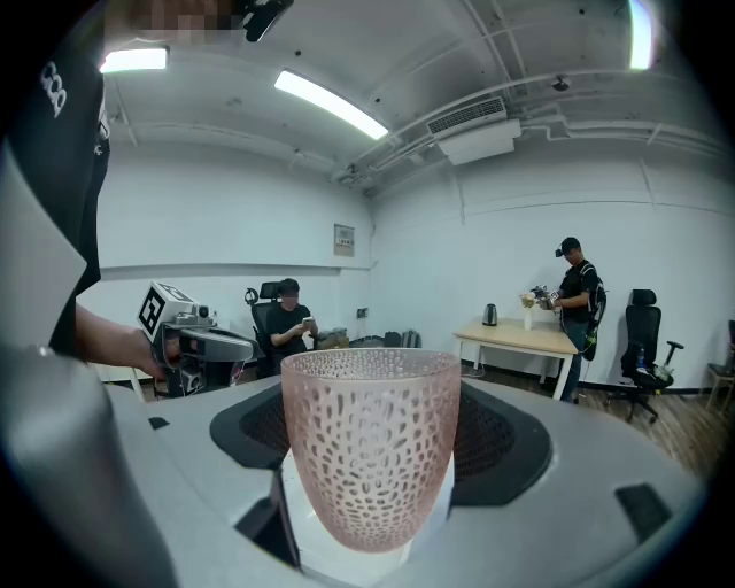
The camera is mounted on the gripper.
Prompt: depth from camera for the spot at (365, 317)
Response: Approx. 3.51 m

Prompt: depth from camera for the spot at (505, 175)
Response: Approx. 1.66 m

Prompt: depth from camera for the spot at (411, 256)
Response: Approx. 2.81 m

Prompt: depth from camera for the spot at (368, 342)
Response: Approx. 3.28 m

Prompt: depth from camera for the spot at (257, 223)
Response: Approx. 2.07 m

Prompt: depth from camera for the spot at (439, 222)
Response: Approx. 2.44 m

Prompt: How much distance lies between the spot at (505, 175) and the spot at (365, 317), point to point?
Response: Approx. 3.33 m

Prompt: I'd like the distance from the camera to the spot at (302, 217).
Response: Approx. 2.49 m

